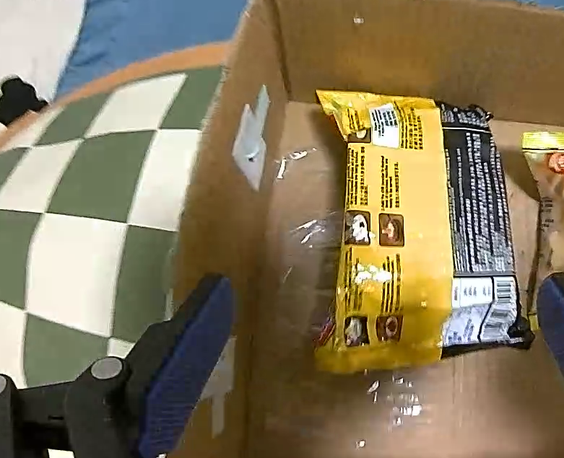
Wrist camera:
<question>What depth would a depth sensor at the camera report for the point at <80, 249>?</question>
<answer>~0.290 m</answer>
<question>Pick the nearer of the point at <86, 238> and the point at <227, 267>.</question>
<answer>the point at <227, 267></answer>
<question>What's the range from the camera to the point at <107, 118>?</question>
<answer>~0.350 m</answer>
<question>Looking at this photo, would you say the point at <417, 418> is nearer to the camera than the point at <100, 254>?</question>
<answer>yes</answer>
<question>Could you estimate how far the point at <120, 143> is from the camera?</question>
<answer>~0.324 m</answer>
